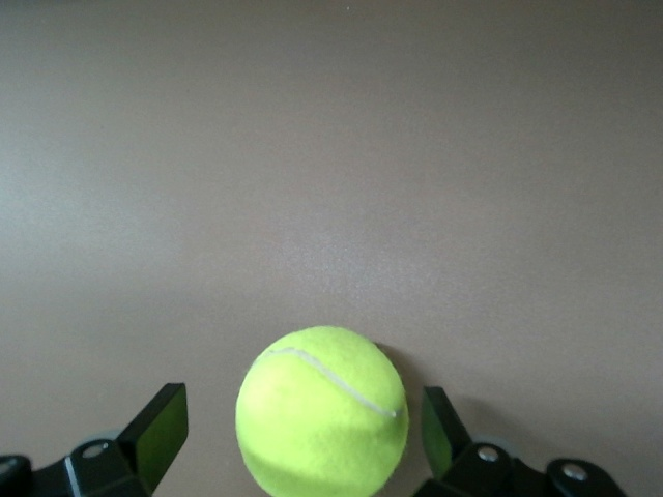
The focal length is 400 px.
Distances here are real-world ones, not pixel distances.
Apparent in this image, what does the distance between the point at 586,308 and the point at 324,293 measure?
0.111 metres

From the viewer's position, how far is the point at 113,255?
24.3cm

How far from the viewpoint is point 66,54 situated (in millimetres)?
300

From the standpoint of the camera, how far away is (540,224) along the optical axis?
17.0cm

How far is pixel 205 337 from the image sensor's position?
0.689 feet

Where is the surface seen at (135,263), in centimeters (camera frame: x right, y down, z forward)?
(-11.7, 0.8, 23.6)

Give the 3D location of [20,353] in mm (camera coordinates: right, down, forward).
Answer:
(-197, 65, 249)

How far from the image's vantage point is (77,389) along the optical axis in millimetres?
229

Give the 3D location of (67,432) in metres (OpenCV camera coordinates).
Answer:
(-0.151, 0.103, 0.225)

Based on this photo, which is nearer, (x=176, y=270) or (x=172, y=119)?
(x=176, y=270)

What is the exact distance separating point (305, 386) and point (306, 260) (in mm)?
71

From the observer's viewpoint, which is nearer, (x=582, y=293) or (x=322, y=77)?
(x=582, y=293)

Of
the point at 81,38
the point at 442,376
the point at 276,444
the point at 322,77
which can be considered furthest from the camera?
the point at 81,38

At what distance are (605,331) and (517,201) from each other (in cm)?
6.2

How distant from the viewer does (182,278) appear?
8.76 inches

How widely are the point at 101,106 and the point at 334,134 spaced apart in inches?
7.00

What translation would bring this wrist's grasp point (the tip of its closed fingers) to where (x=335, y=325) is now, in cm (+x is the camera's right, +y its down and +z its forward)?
(1.1, -2.4, 2.6)

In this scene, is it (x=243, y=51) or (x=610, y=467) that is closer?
(x=610, y=467)

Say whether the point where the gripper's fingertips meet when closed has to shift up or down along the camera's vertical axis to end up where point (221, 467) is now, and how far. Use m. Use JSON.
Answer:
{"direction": "down", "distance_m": 0.046}

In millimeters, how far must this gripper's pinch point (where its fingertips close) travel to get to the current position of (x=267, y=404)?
21

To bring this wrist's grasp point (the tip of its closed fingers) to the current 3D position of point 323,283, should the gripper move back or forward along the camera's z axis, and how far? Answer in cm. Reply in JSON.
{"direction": "forward", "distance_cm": 3.2}

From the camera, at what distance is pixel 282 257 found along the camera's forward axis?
206mm

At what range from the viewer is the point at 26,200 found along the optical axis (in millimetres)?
279

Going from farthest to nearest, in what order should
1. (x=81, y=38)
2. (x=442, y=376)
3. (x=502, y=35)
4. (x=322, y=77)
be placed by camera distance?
(x=81, y=38) > (x=322, y=77) > (x=502, y=35) > (x=442, y=376)

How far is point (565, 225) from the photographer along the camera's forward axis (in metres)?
0.167

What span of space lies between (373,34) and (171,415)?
0.678 feet

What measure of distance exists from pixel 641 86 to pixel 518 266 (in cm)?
9.3
